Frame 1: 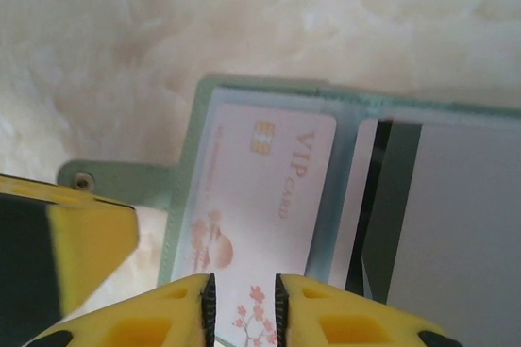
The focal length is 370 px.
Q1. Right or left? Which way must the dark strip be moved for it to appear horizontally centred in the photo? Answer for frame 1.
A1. Left.

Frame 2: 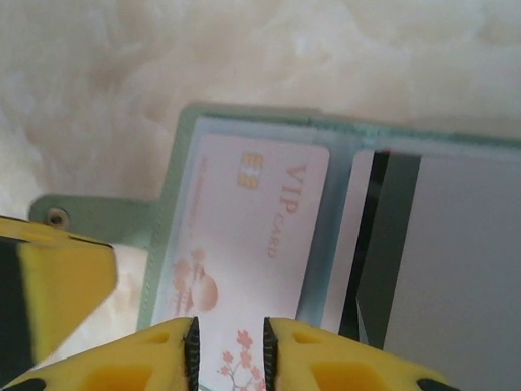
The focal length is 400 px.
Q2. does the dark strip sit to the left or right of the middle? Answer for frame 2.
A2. Right.

